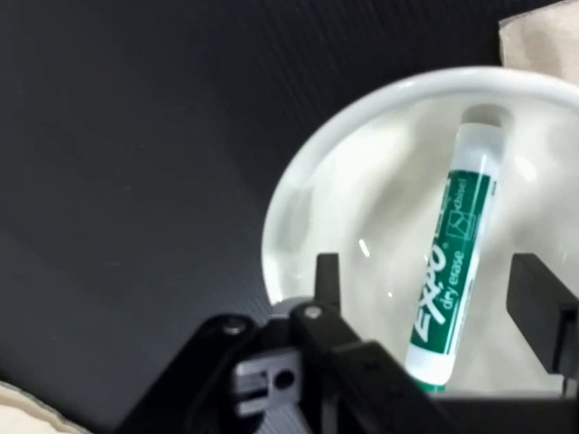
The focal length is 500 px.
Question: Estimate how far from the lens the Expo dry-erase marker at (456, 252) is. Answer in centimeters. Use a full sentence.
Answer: Measured from the camera, the Expo dry-erase marker at (456, 252) is 16.1cm away.

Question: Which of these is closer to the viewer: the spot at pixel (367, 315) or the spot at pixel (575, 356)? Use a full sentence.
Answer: Of the spot at pixel (367, 315) and the spot at pixel (575, 356), the shallower in depth is the spot at pixel (575, 356).

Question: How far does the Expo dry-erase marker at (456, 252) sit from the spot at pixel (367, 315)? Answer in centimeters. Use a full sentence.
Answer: As the crow flies, the spot at pixel (367, 315) to the Expo dry-erase marker at (456, 252) is 5.1cm.

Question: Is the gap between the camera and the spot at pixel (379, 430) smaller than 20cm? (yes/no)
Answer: yes

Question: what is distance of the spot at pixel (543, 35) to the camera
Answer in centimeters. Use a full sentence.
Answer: The spot at pixel (543, 35) has a depth from the camera of 17.0cm.

